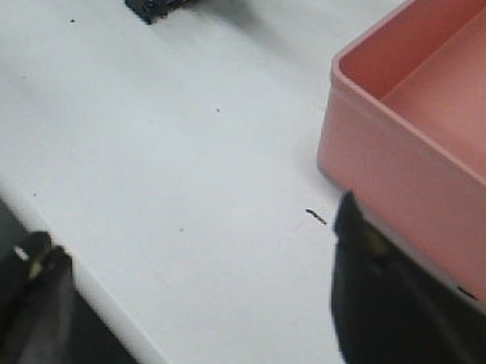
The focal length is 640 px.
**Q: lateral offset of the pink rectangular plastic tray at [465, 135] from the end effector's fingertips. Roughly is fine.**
right: 7 inches

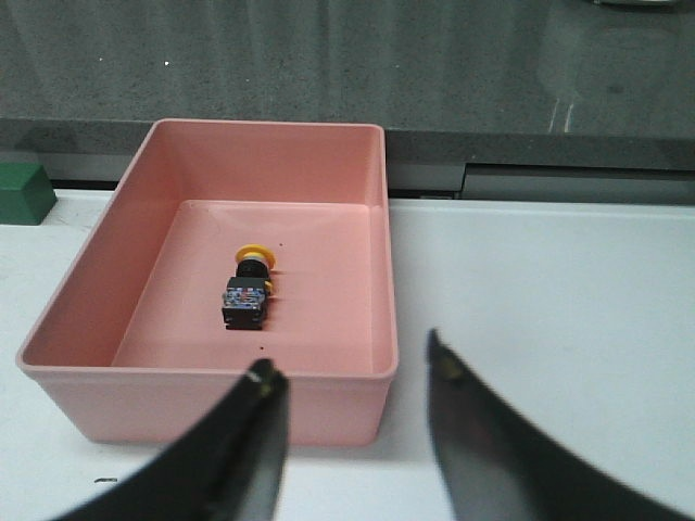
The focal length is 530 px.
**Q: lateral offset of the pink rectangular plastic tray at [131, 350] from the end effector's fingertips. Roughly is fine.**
left: 7 inches

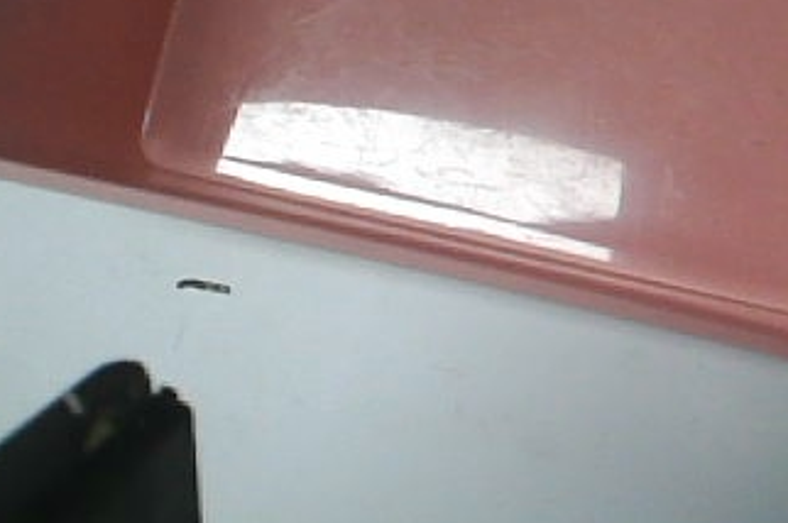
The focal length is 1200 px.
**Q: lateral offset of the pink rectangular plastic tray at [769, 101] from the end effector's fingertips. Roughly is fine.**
right: 2 inches

